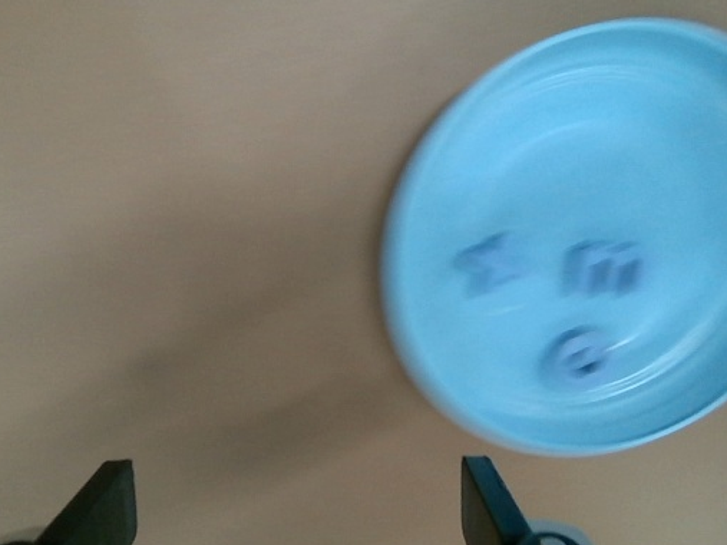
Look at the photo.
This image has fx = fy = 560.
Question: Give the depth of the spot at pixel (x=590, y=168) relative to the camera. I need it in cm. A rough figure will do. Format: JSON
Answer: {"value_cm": 26}

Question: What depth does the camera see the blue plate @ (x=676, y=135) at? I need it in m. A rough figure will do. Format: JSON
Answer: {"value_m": 0.26}

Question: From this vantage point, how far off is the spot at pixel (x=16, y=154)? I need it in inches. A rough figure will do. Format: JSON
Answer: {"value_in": 9}

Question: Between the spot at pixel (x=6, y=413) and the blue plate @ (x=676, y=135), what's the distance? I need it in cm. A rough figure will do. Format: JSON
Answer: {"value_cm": 35}

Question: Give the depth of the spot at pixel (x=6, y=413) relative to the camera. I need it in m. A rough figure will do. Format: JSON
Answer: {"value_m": 0.26}

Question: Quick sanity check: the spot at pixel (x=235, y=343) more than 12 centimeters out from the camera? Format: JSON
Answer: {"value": true}

